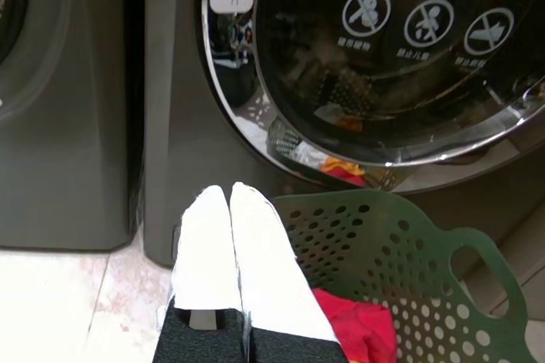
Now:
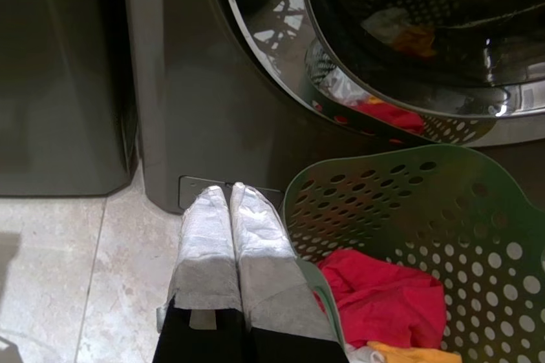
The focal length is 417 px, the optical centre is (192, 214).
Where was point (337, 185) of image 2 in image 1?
[296, 222]
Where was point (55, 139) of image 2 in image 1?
[77, 194]
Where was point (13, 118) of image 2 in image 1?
[47, 173]
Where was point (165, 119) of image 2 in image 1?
[165, 173]
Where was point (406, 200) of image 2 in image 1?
[354, 242]
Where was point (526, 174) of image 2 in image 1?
[442, 222]
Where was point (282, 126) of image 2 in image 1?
[252, 178]
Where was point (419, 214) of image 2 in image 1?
[365, 254]
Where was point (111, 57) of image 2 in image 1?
[127, 129]
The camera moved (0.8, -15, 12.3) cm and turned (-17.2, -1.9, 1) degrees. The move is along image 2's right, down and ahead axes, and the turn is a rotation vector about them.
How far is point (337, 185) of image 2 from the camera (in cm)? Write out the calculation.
Same point in image 1: (296, 222)
Lens distortion: small
Without the rotation = (296, 222) rotated by (17.2, 1.9, -1) degrees = (315, 91)
Parallax in y = 91 − 185 = -94 px
Pixels from centre = 91 − 214 = -123 px
Depth = (focal length × move down − pixels from centre × move ahead) ÷ parallax = (417 × (-15) − (-123) × 12.3) ÷ (-94) = (-6255 − (-1512.9)) ÷ (-94) = -4742.1 ÷ (-94) = 50.4 cm
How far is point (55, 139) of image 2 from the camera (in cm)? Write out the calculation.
Same point in image 1: (77, 194)
Lens distortion: small
Without the rotation = (77, 194) rotated by (17.2, 1.9, -1) degrees = (84, 66)
Parallax in y = 66 − 139 = -73 px
Pixels from centre = 66 − 214 = -148 px
Depth = (focal length × move down − pixels from centre × move ahead) ÷ parallax = (417 × (-15) − (-148) × 12.3) ÷ (-73) = (-6255 − (-1820.4)) ÷ (-73) = -4434.6 ÷ (-73) = 60.7 cm
